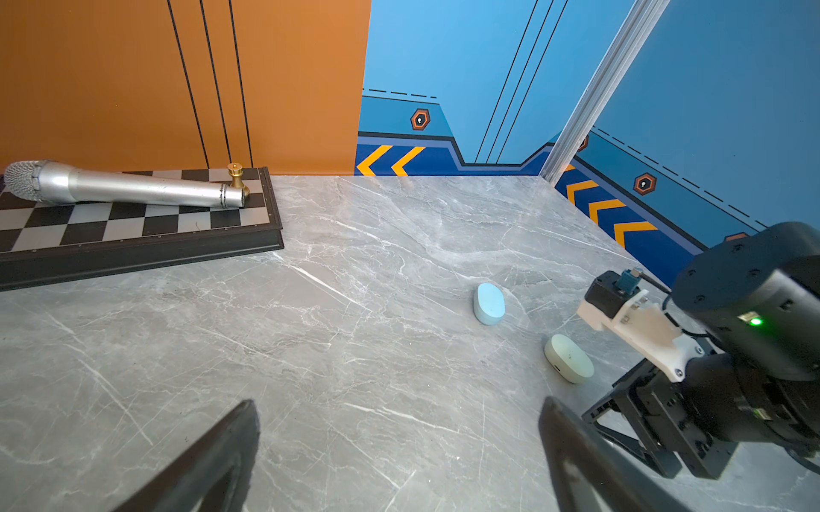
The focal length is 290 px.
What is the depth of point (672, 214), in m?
0.616
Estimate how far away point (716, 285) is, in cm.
18.1
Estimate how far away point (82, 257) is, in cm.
32.0
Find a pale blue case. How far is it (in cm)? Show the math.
Position in the image: (489, 304)
Edge pixels: (489, 283), (489, 325)
Size in the image = 325 - 283 = 42 px
Actual size ≈ 6.1 cm
Distance = focal length × actual size / size in the image = 290 × 6.1 / 42 = 42.1 cm
